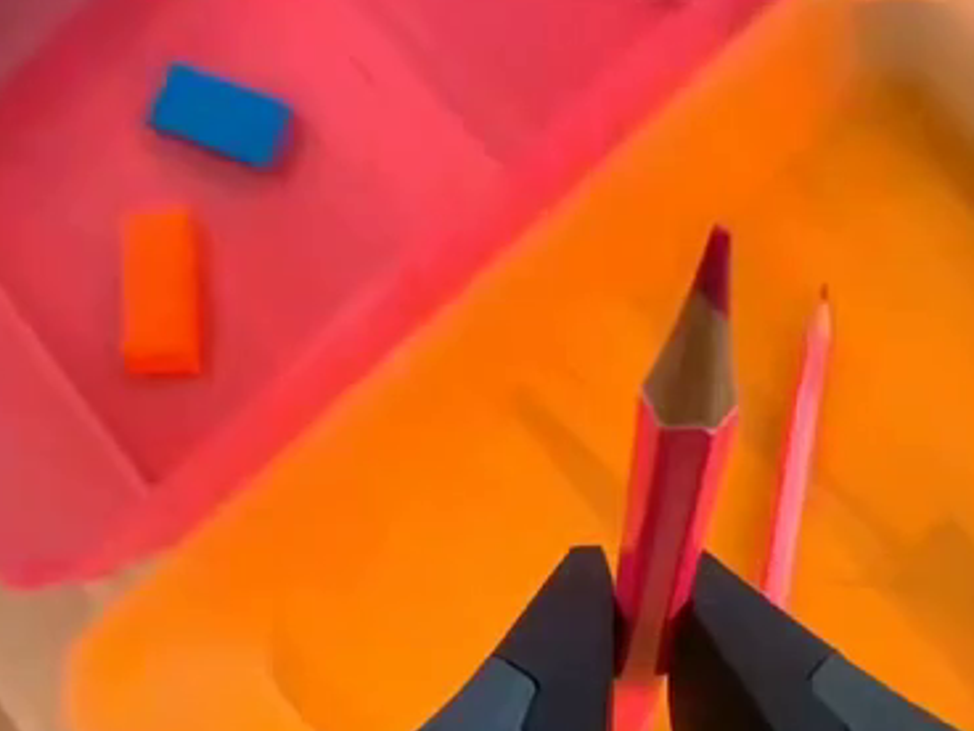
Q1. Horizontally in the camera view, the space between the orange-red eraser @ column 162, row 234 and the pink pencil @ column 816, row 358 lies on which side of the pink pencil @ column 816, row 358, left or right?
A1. left

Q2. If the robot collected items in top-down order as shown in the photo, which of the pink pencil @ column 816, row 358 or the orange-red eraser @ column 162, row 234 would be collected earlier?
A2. the orange-red eraser

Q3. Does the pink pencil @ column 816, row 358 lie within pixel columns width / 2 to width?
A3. yes

